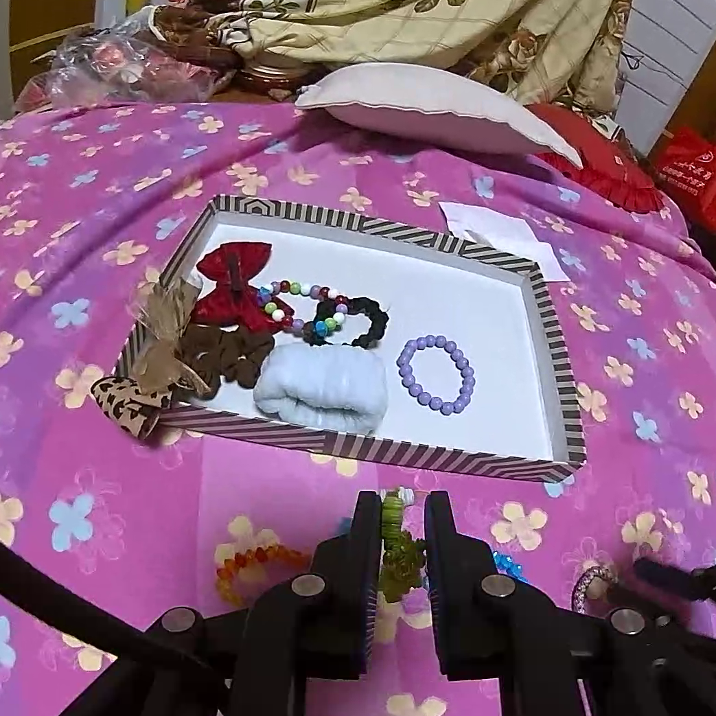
Swinging the camera to the right, is the red bow clip lost from view later or earlier than the middle of the current shot?
earlier
If you cut the photo in half but wanted to keep the red bow clip, which half would you throw away, right or left?
right
Facing the lens head-on, would the red bag seen at [708, 178] be off to your right or left?
left
